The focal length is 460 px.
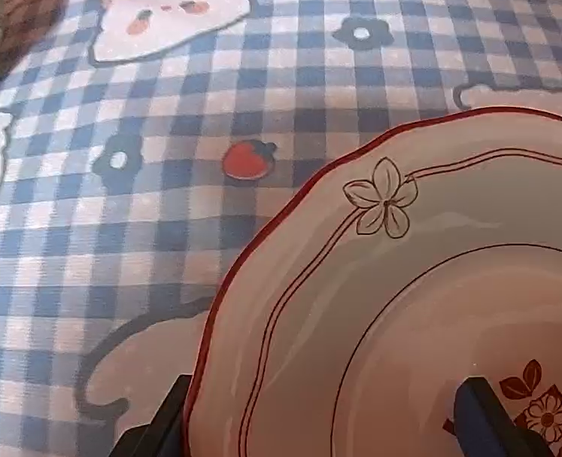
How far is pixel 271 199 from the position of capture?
19.5 centimetres

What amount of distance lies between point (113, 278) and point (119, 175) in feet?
0.167

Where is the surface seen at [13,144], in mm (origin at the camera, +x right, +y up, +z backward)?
(-153, 49, -230)

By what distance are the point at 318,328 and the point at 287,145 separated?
0.110 m

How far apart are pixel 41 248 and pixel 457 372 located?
0.184 meters

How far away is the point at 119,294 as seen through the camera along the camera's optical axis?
0.184m

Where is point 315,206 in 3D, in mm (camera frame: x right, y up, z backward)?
(9, 6, -118)

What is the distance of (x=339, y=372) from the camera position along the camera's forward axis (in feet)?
0.396

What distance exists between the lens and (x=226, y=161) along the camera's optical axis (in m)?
0.206

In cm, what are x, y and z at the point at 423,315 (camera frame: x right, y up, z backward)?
(4.1, -2.5, -12.7)

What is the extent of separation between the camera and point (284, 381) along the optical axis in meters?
0.111

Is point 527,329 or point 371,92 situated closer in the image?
point 527,329

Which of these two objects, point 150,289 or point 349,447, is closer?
point 349,447

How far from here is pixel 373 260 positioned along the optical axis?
4.85 inches

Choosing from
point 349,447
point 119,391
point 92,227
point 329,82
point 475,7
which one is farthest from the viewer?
point 475,7

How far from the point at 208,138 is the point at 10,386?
5.72 inches

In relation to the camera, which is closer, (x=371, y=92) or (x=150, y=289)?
(x=150, y=289)

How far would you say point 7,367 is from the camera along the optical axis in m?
0.175

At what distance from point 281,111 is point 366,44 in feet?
0.210

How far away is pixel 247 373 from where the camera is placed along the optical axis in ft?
0.348

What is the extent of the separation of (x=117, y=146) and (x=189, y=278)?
82 mm

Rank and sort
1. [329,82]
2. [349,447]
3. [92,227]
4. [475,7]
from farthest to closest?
[475,7], [329,82], [92,227], [349,447]

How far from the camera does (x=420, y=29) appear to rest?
0.235 metres
